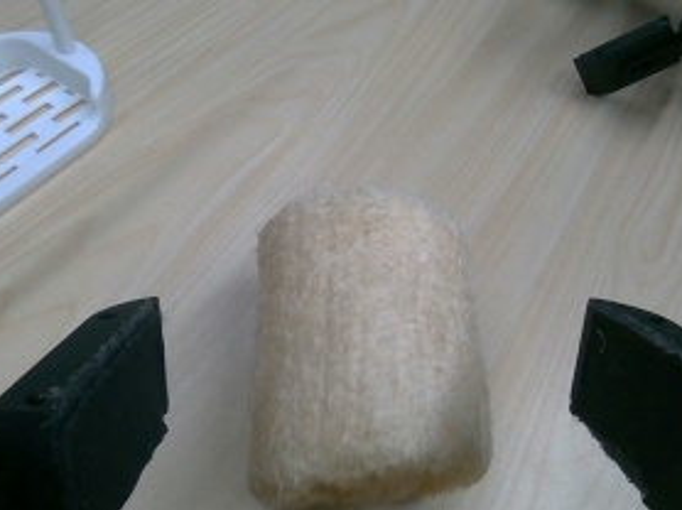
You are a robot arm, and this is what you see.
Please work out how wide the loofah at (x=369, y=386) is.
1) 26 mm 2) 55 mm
2
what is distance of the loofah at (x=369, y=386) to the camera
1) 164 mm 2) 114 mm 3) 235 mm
2
